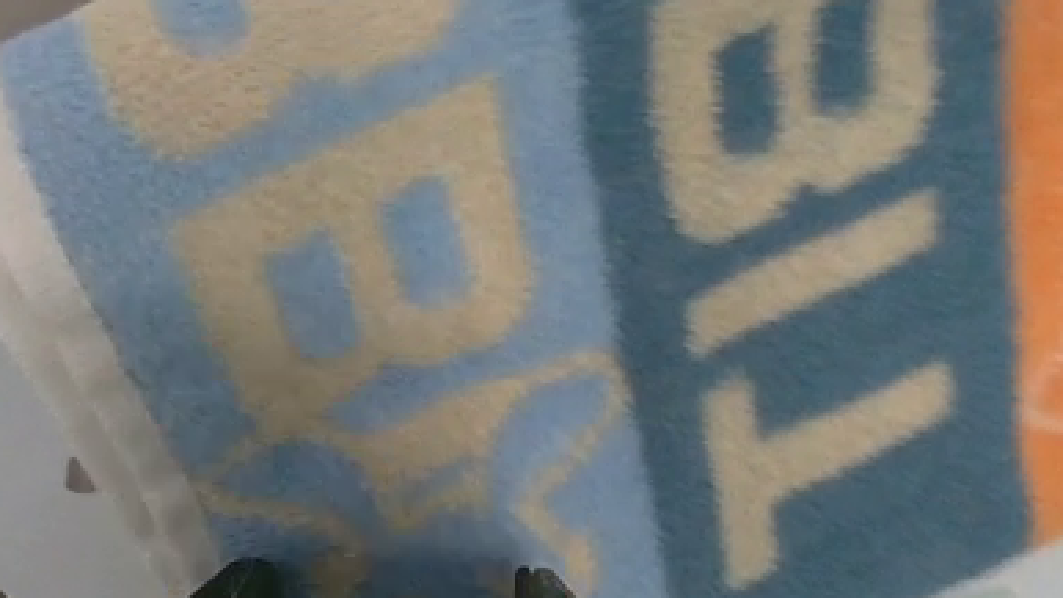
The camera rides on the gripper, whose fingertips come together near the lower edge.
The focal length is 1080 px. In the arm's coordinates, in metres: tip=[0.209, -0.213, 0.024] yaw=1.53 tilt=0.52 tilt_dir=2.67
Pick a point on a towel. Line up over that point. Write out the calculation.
Towel: pixel (742, 197)
Going straight down, the gripper lands at: (384, 571)
Offset right in the picture: about 0.049 m
Offset up in the picture: about 0.051 m
Picture right, in the arm's axes = (cos(yaw), sin(yaw)) = (cos(1.53), sin(1.53)) = (0.041, 0.999)
Picture up, in the arm's axes = (-sin(yaw), cos(yaw)) = (-0.999, 0.041)
Move = offset right * picture right + offset up * picture up = 0.049 * (0.041, 0.999) + 0.051 * (-0.999, 0.041) = (-0.049, 0.051) m
Target = tip + move = (0.209, -0.213) + (-0.049, 0.051) = (0.160, -0.162) m
Distance to move = sqrt((-0.049)^2 + 0.051^2) = 0.071 m
Lined up already (within 0.02 m)? 0.071 >= 0.02, so no
